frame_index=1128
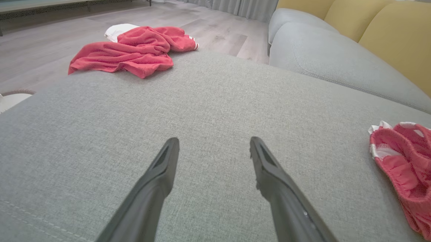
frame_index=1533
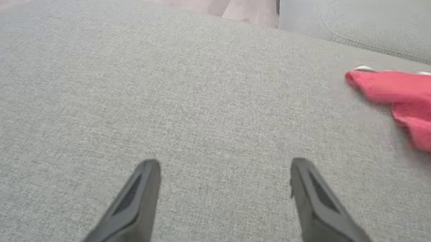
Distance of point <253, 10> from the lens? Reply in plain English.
The camera is 1817 millimeters from point <253, 10>.

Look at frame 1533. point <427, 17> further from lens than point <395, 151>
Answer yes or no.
yes

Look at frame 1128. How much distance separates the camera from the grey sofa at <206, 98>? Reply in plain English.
Close to 270 millimeters.

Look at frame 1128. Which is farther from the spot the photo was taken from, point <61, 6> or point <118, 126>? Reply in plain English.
Point <61, 6>.

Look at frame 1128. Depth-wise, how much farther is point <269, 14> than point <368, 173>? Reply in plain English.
Approximately 3020 millimeters.

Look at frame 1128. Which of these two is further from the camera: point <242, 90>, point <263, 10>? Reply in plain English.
Farther: point <263, 10>

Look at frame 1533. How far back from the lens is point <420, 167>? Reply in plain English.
Roughly 245 millimeters from the viewpoint.

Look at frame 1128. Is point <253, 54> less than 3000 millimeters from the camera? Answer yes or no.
yes

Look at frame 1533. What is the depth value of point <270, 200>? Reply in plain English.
The depth is 204 millimeters.

